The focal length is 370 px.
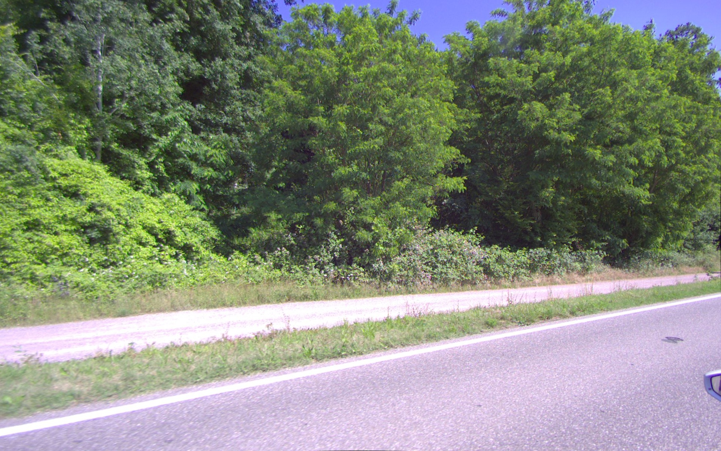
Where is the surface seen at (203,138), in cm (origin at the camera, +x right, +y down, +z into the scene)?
(-773, -420, 1792)

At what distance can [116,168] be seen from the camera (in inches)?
518

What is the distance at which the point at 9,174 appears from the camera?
9808 mm

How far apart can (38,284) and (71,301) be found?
4.21 feet

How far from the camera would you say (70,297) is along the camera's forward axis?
27.5 ft

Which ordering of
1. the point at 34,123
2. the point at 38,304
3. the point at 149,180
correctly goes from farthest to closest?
the point at 149,180 > the point at 34,123 > the point at 38,304

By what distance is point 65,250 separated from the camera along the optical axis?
9873mm

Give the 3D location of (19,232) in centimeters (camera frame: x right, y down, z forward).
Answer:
(-837, 9, 901)

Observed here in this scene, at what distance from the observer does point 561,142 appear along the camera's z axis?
14.8m

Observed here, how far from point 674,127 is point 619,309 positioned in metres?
14.6

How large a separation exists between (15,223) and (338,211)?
8.62 m

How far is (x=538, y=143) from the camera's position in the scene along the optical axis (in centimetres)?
1738

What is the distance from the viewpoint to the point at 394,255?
39.6ft

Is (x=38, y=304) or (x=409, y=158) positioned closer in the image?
(x=38, y=304)

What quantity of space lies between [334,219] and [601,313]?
8590 mm

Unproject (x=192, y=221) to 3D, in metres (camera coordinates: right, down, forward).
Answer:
(-5.86, -0.22, 12.66)

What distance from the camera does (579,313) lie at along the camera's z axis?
6773 mm

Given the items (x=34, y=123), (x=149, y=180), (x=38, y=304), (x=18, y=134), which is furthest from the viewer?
(x=149, y=180)

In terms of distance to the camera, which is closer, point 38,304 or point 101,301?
point 38,304

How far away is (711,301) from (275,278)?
1108 centimetres

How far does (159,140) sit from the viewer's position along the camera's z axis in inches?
530

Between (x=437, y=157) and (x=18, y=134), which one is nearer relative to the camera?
(x=18, y=134)

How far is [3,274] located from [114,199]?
309cm
